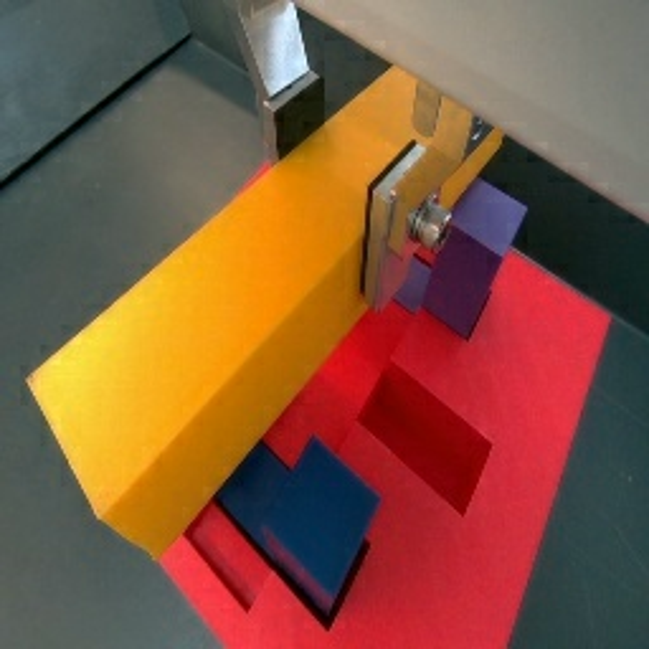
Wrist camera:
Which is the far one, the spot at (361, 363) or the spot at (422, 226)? the spot at (361, 363)
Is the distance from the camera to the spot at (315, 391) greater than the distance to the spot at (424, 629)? yes
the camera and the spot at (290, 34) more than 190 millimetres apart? no
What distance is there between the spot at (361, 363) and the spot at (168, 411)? 153 millimetres
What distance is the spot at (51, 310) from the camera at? 299 millimetres
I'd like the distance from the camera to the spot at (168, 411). 93 millimetres
